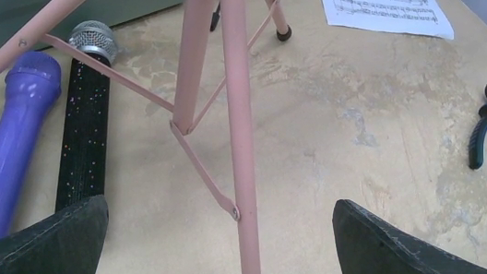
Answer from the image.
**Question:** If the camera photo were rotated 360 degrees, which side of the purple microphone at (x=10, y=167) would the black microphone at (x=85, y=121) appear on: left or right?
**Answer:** right

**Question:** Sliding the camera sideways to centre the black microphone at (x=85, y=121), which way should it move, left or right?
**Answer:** left

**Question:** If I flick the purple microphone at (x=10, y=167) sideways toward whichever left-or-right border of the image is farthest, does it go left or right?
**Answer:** right

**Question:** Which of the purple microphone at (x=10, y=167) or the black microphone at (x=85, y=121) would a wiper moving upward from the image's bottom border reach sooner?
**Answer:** the purple microphone

